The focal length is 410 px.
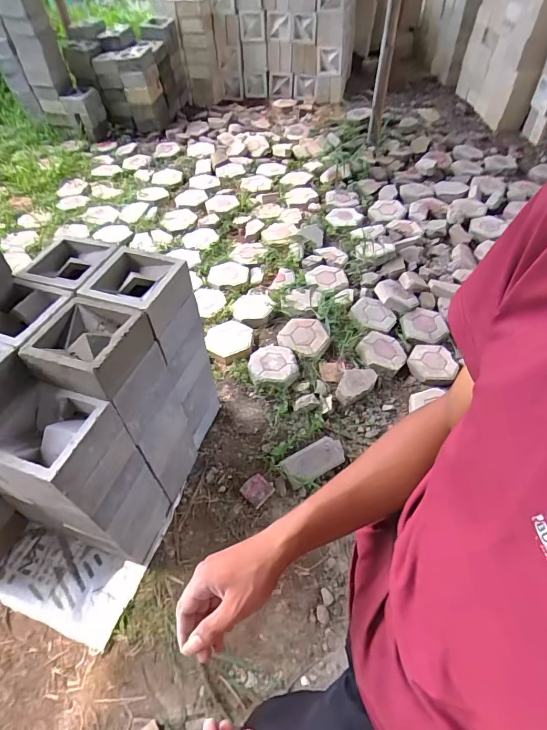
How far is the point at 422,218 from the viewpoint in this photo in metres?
2.595

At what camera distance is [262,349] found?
5.560 feet

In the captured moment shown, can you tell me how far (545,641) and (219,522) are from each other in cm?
120.7

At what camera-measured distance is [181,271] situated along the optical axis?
3.334 feet

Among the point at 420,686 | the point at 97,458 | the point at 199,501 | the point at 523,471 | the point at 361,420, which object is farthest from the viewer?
the point at 361,420

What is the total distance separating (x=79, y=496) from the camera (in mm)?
895

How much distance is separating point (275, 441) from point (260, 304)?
73.6 centimetres

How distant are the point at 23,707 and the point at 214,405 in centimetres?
97.9

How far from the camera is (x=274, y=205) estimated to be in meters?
2.657

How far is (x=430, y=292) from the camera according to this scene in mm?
2062

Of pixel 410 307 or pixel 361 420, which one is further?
pixel 410 307

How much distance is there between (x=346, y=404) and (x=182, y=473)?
2.193 ft

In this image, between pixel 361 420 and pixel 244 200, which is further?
pixel 244 200

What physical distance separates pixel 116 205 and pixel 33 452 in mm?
1984

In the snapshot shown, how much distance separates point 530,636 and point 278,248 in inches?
86.54

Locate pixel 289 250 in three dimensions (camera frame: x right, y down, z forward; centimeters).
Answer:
(8.7, -62.2, 224.8)

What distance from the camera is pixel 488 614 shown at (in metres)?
0.263

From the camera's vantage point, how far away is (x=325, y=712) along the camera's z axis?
21.59 inches

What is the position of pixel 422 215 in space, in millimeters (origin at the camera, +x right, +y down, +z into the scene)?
(949, -952, 2630)

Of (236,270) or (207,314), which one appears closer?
(207,314)

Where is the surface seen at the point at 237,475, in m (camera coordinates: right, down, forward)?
(-0.123, 0.377, 1.413)

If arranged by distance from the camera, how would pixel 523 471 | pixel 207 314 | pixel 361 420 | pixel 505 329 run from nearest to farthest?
pixel 523 471, pixel 505 329, pixel 361 420, pixel 207 314

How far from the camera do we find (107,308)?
3.167ft
